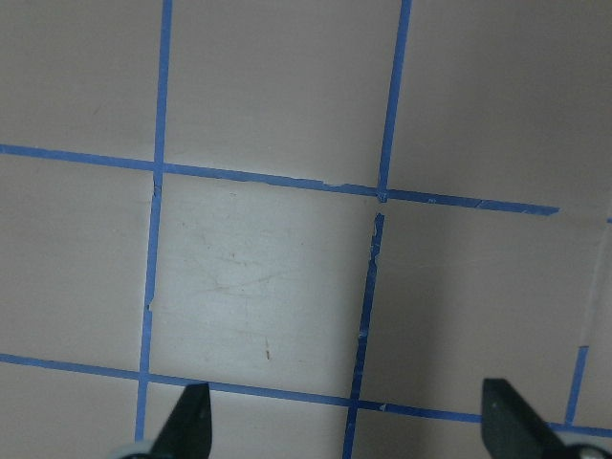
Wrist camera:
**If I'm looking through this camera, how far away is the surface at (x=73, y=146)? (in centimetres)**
Approx. 47.3 cm

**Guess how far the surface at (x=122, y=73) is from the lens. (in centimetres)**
Approx. 46.1 cm

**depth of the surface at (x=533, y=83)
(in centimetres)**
Approx. 44.9 cm

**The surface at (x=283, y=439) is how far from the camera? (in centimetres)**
Approx. 50.9 cm

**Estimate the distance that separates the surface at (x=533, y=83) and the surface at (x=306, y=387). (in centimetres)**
Approx. 40.4 cm

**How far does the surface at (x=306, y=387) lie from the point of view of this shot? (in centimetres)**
Approx. 50.0 cm

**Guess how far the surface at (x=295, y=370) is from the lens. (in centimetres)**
Approx. 49.7 cm

